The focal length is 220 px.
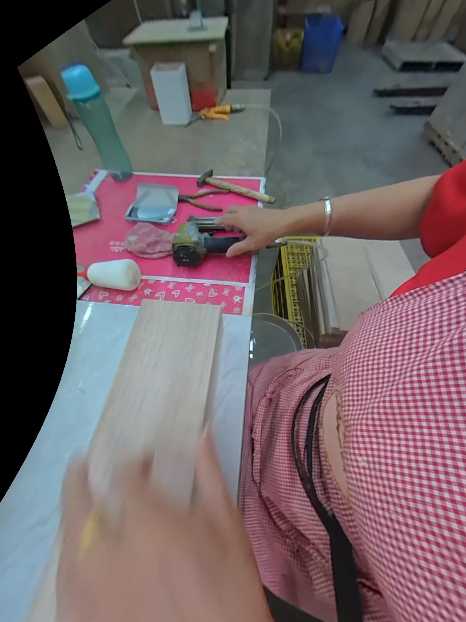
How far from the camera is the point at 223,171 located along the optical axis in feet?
2.256

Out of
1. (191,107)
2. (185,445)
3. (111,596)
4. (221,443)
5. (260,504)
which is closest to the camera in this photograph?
(111,596)

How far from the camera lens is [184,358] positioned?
29.8 cm

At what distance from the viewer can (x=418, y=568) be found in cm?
11.8

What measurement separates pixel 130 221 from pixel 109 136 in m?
0.261

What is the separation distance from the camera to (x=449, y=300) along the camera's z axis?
0.159 m

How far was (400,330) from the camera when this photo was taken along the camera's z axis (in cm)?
18.0

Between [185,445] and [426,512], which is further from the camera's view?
[185,445]

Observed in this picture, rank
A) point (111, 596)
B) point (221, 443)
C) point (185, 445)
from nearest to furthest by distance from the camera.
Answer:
point (111, 596)
point (185, 445)
point (221, 443)

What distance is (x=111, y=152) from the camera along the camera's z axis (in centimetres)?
65.5

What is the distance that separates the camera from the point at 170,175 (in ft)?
2.297

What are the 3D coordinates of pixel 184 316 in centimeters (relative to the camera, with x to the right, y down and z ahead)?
(-7.1, 0.8, 32.1)

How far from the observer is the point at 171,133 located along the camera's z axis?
806 mm

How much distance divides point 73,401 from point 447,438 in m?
0.462

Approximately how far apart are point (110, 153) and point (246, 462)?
0.908m

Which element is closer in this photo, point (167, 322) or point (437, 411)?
point (437, 411)

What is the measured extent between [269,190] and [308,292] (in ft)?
3.982

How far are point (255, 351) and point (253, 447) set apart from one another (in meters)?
0.762

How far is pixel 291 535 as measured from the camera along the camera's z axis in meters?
0.317

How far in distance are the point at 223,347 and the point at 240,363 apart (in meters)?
0.041

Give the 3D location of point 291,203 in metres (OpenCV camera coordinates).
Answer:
(0.507, -0.923, 1.859)

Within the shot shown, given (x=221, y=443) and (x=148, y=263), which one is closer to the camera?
(x=221, y=443)

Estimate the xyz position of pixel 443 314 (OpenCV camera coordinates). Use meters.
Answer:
(0.154, 0.002, 0.157)
